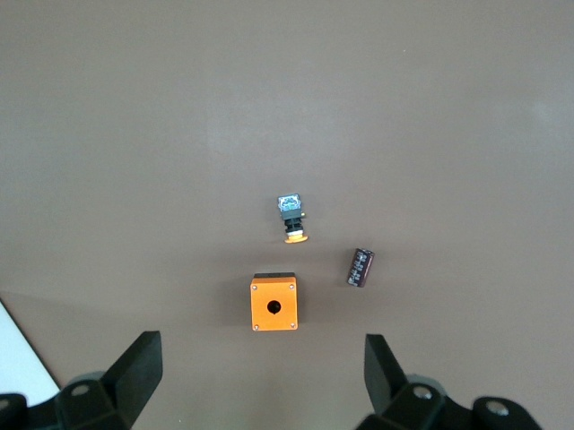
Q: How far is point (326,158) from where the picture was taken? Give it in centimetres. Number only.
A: 58.5
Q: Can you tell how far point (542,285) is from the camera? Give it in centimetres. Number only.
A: 61.1
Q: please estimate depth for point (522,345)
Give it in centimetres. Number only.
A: 62.3
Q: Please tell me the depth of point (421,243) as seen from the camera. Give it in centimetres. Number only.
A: 60.2
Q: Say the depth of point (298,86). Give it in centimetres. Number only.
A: 57.1
